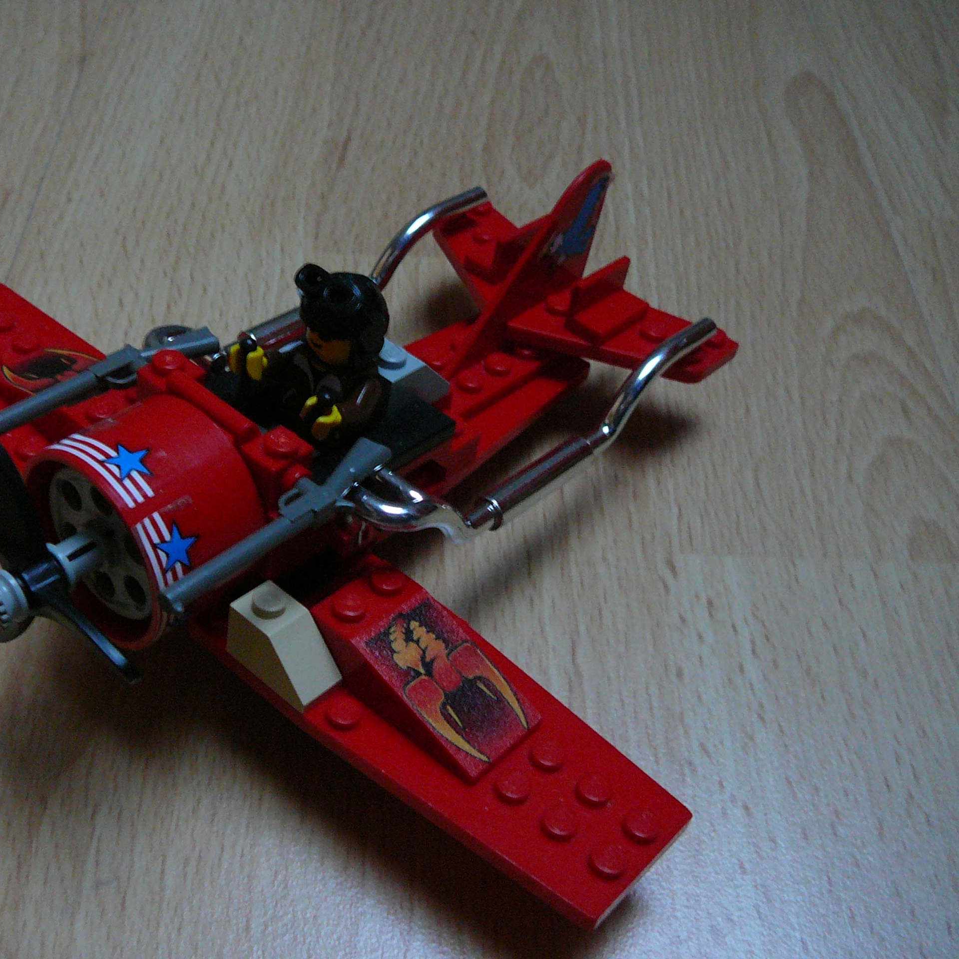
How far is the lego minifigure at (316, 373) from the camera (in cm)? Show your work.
Endpoints: (312, 263), (313, 439)
Physical size ≈ 2.7 cm
Apparent size = √((313 - 312)² + (439 - 263)²) = 176 px
Focal length ≈ 1290 px
Depth = focal length · physical size / apparent size = 1290 · 2.7 / 176 = 19.8 cm
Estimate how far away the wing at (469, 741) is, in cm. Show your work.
Endpoints: (246, 593), (630, 889)
Physical size ≈ 6.9 cm
Apparent size = √((630 - 246)² + (889 - 593)²) = 485 px
Depth = focal length · physical size / apparent size = 1290 · 6.9 / 485 = 18.4 cm
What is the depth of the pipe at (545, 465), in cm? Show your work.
Endpoints: (340, 503), (717, 327)
Physical size ≈ 6.9 cm
Apparent size = √((717 - 340)² + (503 - 327)²) = 416 px
Depth = focal length · physical size / apparent size = 1290 · 6.9 / 416 = 21.4 cm
